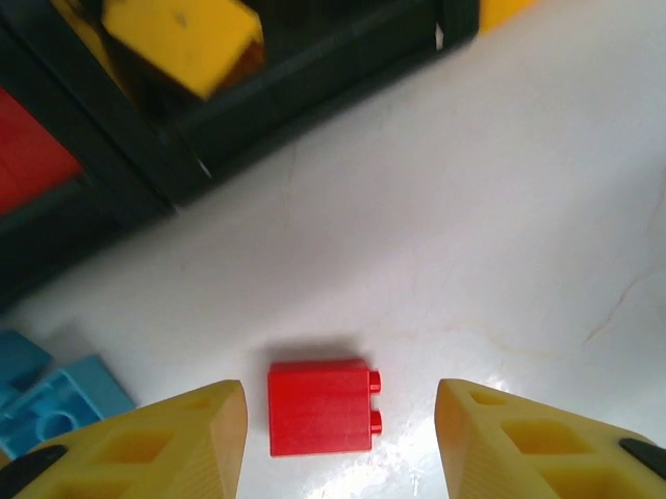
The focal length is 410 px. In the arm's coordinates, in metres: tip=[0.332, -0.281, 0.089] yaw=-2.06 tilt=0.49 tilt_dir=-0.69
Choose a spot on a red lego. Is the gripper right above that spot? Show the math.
Red lego: at (319, 411)
Spot straight below the gripper: (321, 340)
Error right in the image ≈ -0.001 m
Error up in the image ≈ -0.023 m
Image right, in the arm's axes = (cos(yaw), sin(yaw)) = (cos(-2.06), sin(-2.06)) = (-0.470, -0.883)
Image up, in the arm's axes = (-sin(yaw), cos(yaw)) = (0.883, -0.470)
Move = error right × image right + error up × image up = -0.001 × (-0.470, -0.883) + (-0.023) × (0.883, -0.470) = (-0.020, 0.012) m
New position = tip + move = (0.332, -0.281) + (-0.020, 0.012) = (0.312, -0.269) m
Distance to move = √((-0.020)² + 0.012²) = 0.023 m
Lined up (within 0.02 m)? 0.023 ≥ 0.02, so no
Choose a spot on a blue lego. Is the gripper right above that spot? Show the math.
Blue lego: at (79, 395)
Spot straight below the gripper: (321, 340)
Error right in the image ≈ -0.086 m
Error up in the image ≈ -0.014 m
Image right, in the arm's axes = (cos(yaw), sin(yaw)) = (cos(-2.06), sin(-2.06)) = (-0.470, -0.883)
Image up, in the arm's axes = (-sin(yaw), cos(yaw)) = (0.883, -0.470)
Move = error right × image right + error up × image up = -0.086 × (-0.470, -0.883) + (-0.014) × (0.883, -0.470) = (0.028, 0.083) m
New position = tip + move = (0.332, -0.281) + (0.028, 0.083) = (0.360, -0.198) m
Distance to move = √(0.028² + 0.083²) = 0.088 m
Lined up (within 0.02 m)? 0.088 ≥ 0.02, so no
